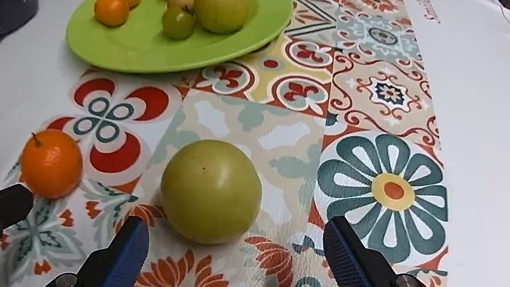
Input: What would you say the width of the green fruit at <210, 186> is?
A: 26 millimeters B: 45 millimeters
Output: B
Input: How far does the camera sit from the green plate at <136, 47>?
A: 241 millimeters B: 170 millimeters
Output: A
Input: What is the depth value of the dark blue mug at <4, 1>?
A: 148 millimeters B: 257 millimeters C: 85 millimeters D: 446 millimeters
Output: B
